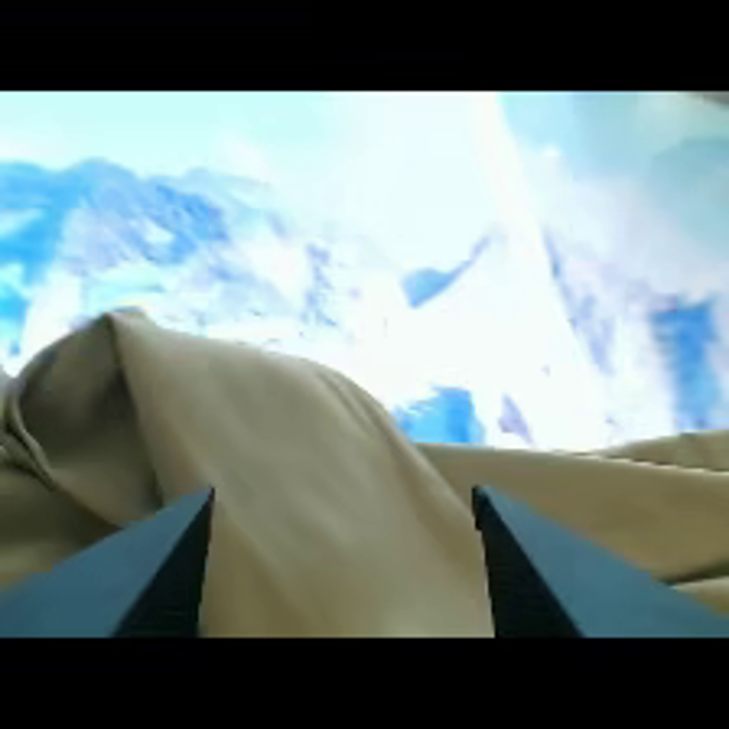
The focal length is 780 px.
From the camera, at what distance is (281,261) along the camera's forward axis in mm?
474

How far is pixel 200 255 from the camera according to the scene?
0.453 metres

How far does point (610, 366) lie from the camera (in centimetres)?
54.2

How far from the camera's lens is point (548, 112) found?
660 mm

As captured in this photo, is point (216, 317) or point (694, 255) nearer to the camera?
point (216, 317)

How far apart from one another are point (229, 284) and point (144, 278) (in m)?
0.048

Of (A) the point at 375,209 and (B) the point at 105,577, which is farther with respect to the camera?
(A) the point at 375,209

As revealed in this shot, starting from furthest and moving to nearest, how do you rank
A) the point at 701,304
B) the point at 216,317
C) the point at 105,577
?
the point at 701,304
the point at 216,317
the point at 105,577

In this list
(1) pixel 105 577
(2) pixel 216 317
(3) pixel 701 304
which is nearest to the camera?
(1) pixel 105 577

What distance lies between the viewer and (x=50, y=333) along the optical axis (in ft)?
1.297

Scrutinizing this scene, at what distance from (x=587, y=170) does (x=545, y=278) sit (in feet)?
0.460

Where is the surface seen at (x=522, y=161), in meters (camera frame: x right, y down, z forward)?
(0.143, -0.171, 0.615)

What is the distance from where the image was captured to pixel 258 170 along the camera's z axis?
1.643 feet

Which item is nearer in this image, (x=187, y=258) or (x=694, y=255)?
(x=187, y=258)

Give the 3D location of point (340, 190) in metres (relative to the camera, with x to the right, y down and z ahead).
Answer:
(-0.001, -0.125, 0.522)

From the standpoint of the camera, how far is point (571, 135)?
65.7 centimetres

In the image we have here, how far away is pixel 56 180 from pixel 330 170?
0.587 ft

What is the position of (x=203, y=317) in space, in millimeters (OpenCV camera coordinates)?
(-77, -33, 436)

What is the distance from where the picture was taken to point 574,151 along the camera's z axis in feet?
2.125

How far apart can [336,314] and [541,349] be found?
0.486 ft

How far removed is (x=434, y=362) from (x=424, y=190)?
14.3cm

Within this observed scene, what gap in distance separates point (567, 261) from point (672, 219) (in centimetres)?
14.3

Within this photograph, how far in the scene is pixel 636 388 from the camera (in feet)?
1.772
